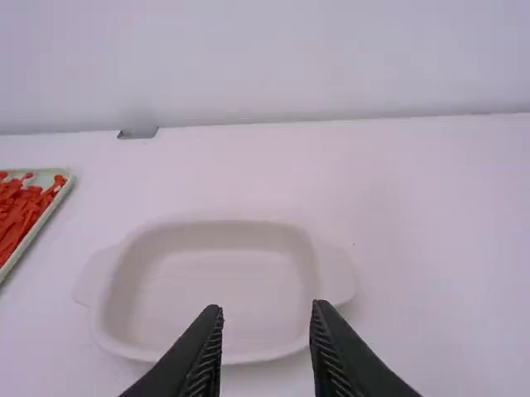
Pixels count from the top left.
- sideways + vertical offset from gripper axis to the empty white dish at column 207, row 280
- In the gripper's own frame, pointing the fingers straight at the empty white dish at column 207, row 280 calls for a shift of 0.06 metres to the left and 0.14 metres down.
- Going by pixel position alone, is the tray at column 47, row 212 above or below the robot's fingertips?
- The tray at column 47, row 212 appears above the robot's fingertips in the image.
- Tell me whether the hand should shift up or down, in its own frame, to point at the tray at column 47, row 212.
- For pointing at the tray at column 47, row 212, the required vertical shift in the end effector's frame is down.
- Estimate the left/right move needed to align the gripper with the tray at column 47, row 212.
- Roughly 0.27 metres to the left for the tray at column 47, row 212.
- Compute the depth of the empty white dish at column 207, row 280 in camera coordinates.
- It's about 0.32 metres away.
